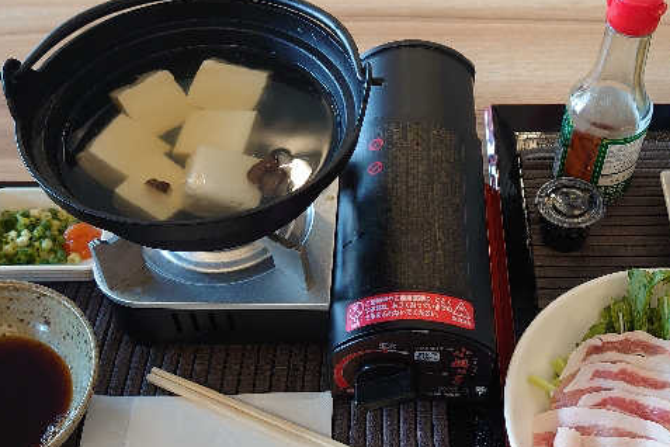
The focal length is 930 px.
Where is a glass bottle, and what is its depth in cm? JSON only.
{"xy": [613, 94], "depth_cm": 62.7}
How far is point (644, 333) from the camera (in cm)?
55.8
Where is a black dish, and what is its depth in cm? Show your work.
Pixel: (179, 48)
Endpoints: (10, 110), (364, 70)
Size in the image = sqrt((364 - 10)^2 + (110 - 70)^2) = 356 px
True size: about 20.4 cm
Depth = focal length * true size / size in the image = 930 * 20.4 / 356 = 53.3 cm
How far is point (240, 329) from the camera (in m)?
0.57
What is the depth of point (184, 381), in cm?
56.4
